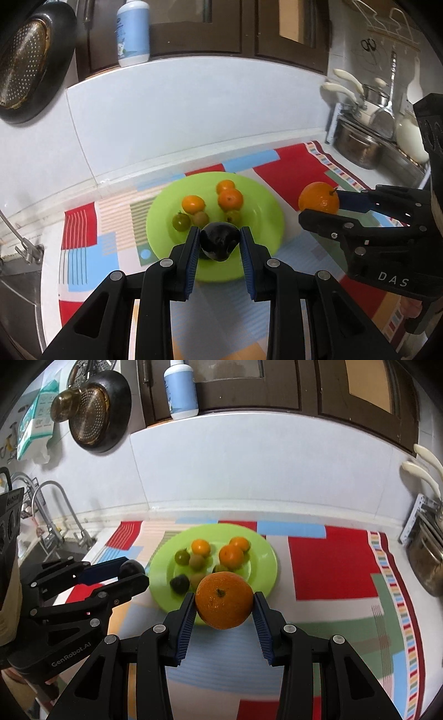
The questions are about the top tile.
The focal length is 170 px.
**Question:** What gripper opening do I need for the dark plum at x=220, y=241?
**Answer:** roughly 2.5 centimeters

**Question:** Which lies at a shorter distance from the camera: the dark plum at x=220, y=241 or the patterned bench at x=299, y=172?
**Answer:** That's the dark plum.

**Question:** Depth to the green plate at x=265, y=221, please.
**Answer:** About 25.8 centimeters from the camera.

